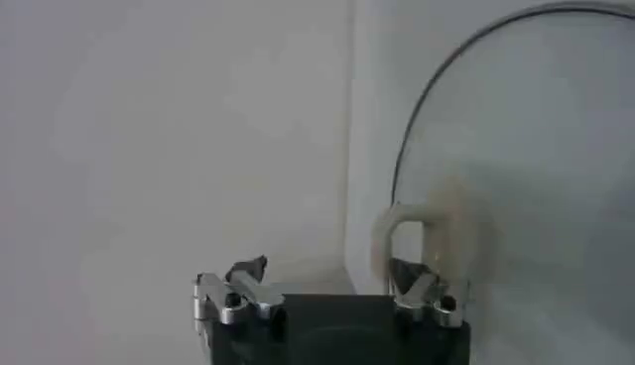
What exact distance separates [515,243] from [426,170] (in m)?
0.11

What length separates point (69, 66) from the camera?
0.47 m

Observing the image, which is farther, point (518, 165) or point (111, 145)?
point (111, 145)

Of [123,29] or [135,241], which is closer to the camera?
[123,29]

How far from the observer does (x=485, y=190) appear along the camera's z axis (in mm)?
211

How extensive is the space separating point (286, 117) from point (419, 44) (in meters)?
0.28

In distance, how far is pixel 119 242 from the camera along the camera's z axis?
56.2 centimetres

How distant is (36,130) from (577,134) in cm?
64.8

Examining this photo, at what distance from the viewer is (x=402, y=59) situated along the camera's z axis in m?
0.33

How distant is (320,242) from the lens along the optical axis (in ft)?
2.00

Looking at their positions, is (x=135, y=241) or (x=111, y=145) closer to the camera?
(x=111, y=145)

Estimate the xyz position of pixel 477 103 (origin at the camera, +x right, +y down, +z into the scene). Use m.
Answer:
(0.106, -0.052, 0.213)

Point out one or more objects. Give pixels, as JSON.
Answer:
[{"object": "round clear glass cover", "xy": [517, 149]}]

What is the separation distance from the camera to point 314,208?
59.0cm

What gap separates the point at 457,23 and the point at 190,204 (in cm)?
47.9

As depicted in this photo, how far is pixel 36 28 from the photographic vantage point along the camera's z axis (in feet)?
1.50

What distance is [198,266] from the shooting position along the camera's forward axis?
59.3 centimetres

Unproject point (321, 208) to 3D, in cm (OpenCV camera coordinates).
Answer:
(1.1, 4.6, 59.1)
